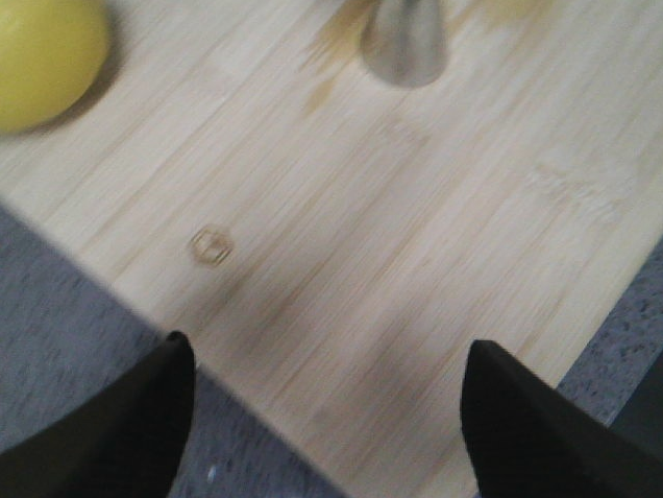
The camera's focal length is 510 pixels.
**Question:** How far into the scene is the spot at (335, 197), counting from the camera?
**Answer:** 21 cm

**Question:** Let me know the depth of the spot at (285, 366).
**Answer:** 20 cm

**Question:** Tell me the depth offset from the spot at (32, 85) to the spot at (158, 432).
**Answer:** -9 cm

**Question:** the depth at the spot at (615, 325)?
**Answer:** 22 cm

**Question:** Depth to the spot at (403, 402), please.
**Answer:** 20 cm

